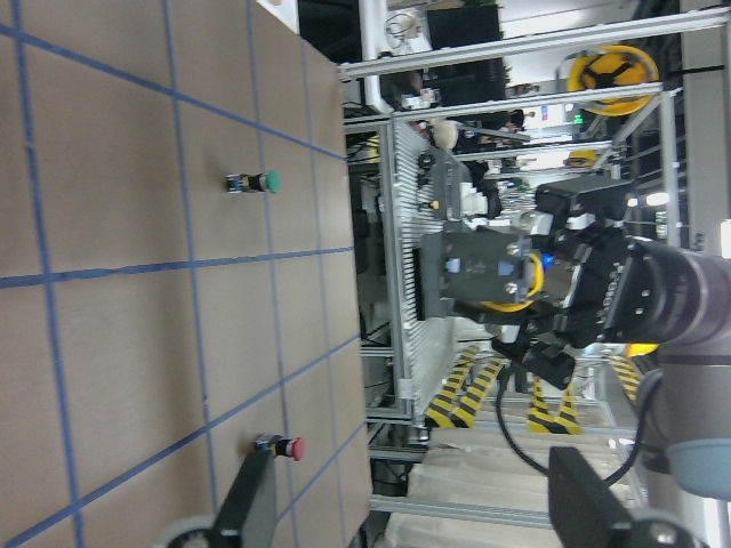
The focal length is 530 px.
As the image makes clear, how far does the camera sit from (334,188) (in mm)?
1057

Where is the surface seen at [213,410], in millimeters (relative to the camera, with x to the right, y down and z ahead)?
(-206, 178, 703)

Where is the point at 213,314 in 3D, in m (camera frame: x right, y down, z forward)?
(-0.207, 0.051, 0.706)

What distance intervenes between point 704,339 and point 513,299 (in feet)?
0.598

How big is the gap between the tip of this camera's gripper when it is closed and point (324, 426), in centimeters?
87.1

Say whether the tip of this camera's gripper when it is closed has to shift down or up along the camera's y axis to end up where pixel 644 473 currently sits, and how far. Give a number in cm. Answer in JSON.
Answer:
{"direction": "down", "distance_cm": 13.4}

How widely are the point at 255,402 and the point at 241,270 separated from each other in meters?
0.201

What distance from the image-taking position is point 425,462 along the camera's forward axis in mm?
1515

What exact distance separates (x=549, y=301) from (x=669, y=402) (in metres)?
0.185

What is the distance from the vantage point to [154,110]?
0.613m

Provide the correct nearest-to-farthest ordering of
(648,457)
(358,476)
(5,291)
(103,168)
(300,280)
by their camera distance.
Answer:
1. (5,291)
2. (648,457)
3. (103,168)
4. (300,280)
5. (358,476)

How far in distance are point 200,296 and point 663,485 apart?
554mm

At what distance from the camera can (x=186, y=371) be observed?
65.8 centimetres

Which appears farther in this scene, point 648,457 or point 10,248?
point 648,457

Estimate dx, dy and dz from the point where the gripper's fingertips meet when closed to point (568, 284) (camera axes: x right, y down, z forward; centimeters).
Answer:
(12.0, -5.2, 19.2)

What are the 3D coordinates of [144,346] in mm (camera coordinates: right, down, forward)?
(-252, 79, 596)

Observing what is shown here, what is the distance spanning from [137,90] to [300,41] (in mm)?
435

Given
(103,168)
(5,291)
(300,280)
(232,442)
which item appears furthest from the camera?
(300,280)

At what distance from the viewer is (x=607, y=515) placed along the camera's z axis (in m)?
0.112

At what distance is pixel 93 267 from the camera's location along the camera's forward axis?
0.534m

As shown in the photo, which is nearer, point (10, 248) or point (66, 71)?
point (10, 248)

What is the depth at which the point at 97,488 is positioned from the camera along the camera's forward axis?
53.5 centimetres

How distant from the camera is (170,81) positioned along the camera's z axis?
25.03 inches

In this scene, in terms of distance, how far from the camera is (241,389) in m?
0.759

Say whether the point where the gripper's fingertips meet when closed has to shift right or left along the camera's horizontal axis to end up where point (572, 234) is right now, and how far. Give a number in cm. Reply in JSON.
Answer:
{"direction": "right", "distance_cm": 12.0}

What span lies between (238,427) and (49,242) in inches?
14.94

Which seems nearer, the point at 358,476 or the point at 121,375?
the point at 121,375
